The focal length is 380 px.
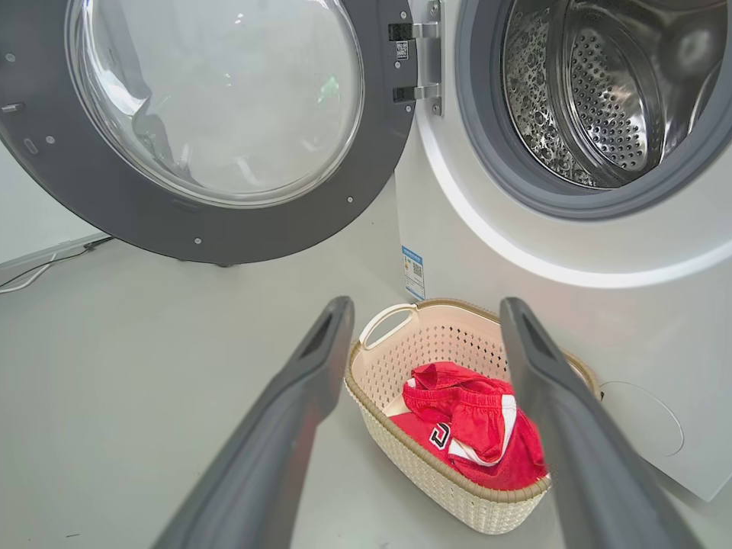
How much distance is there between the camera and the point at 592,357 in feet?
1.362

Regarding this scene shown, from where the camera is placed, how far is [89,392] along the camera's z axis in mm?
660

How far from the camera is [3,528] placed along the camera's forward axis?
1.512ft

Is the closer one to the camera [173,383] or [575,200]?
[575,200]

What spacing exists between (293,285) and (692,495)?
80.2 centimetres

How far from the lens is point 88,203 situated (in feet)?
1.301

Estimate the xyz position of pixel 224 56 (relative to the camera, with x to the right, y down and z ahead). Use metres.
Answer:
(-0.135, -0.209, 0.390)

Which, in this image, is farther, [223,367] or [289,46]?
[223,367]

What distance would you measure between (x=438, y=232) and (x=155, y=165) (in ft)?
1.205

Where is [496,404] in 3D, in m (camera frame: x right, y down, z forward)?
(0.150, 0.150, 0.404)

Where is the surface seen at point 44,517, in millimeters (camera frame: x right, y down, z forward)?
(-403, 303, 470)

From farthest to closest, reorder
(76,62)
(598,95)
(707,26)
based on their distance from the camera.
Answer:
1. (598,95)
2. (707,26)
3. (76,62)

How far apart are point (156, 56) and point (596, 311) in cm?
50.7

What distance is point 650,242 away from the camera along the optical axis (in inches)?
13.20

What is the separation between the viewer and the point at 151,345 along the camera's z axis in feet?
2.479

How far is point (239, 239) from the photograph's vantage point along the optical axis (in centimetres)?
47.0

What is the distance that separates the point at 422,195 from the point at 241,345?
0.438m

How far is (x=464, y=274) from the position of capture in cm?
55.5

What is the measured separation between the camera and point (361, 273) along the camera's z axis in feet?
2.993

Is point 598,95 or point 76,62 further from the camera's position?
point 598,95

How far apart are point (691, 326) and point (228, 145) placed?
0.500m

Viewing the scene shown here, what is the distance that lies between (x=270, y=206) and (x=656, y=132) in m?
0.609

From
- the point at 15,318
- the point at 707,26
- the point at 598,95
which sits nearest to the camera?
the point at 707,26
